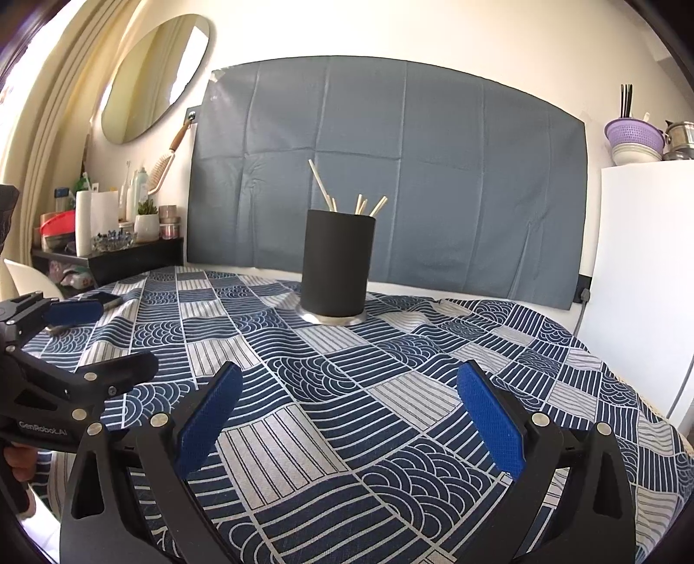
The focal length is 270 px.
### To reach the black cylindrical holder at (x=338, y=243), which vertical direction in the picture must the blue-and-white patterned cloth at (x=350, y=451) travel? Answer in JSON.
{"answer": "up"}

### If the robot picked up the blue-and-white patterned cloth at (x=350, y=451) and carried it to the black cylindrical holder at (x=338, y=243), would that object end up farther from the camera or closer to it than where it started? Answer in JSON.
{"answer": "farther"}

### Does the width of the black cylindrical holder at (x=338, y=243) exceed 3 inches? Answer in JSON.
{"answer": true}

